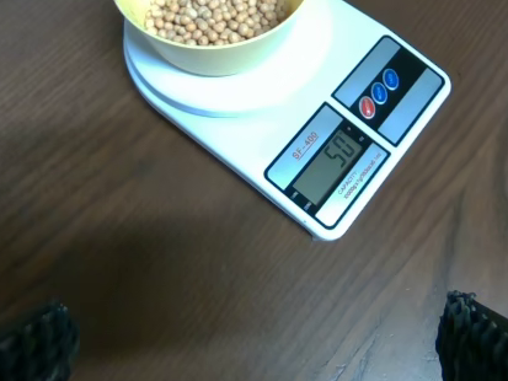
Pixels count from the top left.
Quick one: lateral offset from the jaws to the scale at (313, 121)? (Unit: cm)
=> Measured sideways from the fingers, the position of the scale is 3.5 centimetres right.
With a tolerance of 2 centimetres, is the gripper pointed at the bowl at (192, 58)? Return a boolean.
=> False
Estimate depth: the display. (Unit: cm)
=> From the look of it, the display is 25.4 centimetres from the camera.
How far should the hand move laterally to line up with the display? (Unit: cm)
=> Centering the tool tip on the display calls for a sideways translation of 4.7 centimetres right.
